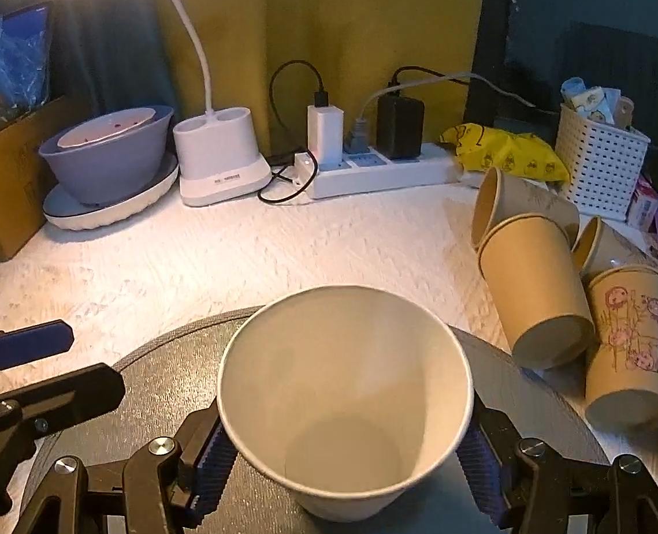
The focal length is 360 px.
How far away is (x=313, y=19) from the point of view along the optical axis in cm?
33.2

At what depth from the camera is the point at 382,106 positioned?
0.36m

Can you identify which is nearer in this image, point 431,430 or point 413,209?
point 431,430

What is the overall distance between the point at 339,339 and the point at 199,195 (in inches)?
11.07

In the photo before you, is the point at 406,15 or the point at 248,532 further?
the point at 406,15

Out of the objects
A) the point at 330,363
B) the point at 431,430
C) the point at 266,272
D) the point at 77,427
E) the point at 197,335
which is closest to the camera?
the point at 431,430

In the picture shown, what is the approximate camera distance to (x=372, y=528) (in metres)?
0.12

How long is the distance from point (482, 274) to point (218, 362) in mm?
186

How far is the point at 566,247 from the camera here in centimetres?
18.8

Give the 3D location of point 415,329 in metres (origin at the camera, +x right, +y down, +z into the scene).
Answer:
(0.029, 0.021, 0.115)

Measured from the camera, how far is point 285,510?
12.9cm

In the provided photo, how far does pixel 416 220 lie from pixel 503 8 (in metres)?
0.34

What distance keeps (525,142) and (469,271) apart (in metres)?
0.20

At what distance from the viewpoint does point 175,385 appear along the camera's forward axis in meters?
0.18

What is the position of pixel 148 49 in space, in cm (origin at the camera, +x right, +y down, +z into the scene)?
(-21.3, -25.6, 32.0)

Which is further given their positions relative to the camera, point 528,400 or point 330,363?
point 528,400

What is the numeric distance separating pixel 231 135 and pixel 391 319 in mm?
325

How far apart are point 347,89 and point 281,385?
1.134ft

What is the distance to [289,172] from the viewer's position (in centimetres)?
40.2

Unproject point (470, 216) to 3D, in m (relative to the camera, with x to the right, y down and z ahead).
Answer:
(0.142, -0.052, 0.336)

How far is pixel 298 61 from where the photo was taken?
328mm

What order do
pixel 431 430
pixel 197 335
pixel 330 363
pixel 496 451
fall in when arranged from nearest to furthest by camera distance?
pixel 496 451, pixel 431 430, pixel 330 363, pixel 197 335

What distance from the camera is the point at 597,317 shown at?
0.16 meters
